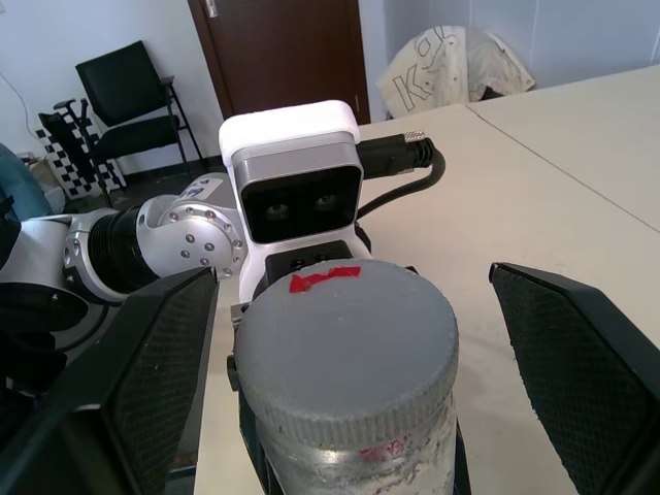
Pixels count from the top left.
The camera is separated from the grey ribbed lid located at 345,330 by 8.2 centimetres.
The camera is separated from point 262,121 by 13.1 centimetres.
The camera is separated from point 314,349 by 7.9 centimetres.
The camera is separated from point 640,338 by 6.4 centimetres.
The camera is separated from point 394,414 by 6.8 centimetres.
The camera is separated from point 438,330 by 7.9 centimetres.
